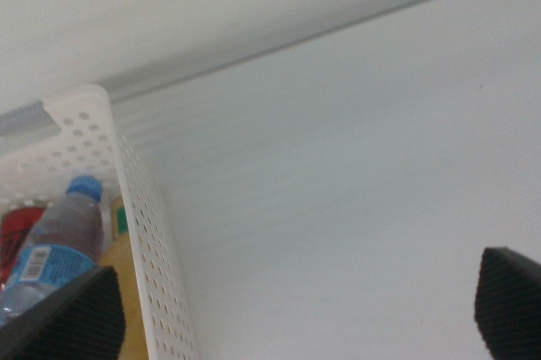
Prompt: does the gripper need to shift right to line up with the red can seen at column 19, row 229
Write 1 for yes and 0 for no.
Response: 0

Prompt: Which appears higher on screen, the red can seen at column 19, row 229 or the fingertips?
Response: The red can seen at column 19, row 229 is higher in the shot.

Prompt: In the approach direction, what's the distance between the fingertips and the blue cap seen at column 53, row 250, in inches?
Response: Roughly 8.8 in ahead of the tips.

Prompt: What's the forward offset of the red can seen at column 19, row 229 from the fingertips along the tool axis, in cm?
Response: Estimated 30.0 cm.

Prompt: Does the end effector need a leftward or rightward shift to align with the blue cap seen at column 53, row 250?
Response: The answer is left.

